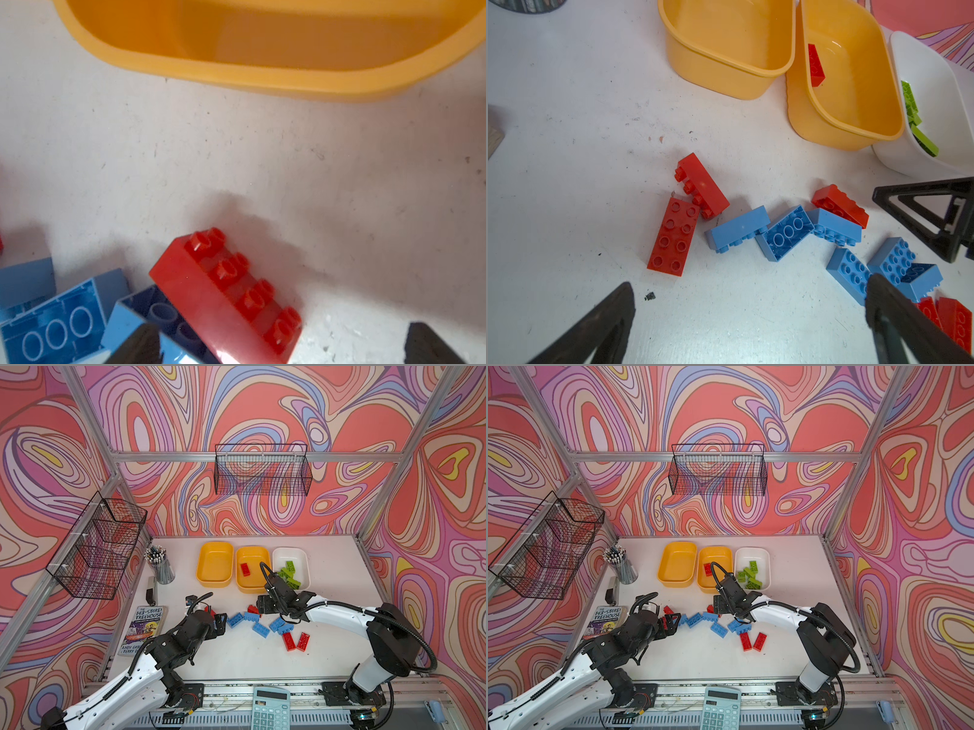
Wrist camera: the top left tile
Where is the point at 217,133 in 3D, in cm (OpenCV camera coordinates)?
(-1.3, -2.4, 17.2)

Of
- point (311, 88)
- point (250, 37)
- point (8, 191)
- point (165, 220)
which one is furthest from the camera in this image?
point (8, 191)

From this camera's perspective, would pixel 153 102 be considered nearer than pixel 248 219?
No

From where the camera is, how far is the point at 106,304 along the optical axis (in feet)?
0.554

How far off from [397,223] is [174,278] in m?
0.097

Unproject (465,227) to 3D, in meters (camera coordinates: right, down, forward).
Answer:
(0.092, 0.017, 0.129)

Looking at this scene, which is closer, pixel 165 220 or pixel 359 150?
pixel 359 150

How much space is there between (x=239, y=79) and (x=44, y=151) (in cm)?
16.8

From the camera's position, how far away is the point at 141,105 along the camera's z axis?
0.189 metres

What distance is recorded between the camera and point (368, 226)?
144 mm

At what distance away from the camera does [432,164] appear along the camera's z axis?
0.439ft

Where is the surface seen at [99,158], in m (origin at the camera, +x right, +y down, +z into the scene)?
(-0.081, -0.013, 0.199)

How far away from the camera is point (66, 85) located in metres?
0.209

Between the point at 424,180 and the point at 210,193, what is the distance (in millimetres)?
101

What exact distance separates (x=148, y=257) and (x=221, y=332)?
6.8cm

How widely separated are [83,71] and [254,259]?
145 mm

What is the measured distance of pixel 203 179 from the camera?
17.4cm

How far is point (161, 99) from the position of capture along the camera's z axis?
185 millimetres

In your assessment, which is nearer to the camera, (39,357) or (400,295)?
(400,295)

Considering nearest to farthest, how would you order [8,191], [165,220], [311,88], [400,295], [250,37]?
[311,88] < [400,295] < [250,37] < [165,220] < [8,191]

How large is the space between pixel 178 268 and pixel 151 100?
0.091 m

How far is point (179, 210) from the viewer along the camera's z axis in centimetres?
17.9

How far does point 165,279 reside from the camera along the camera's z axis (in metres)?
0.145
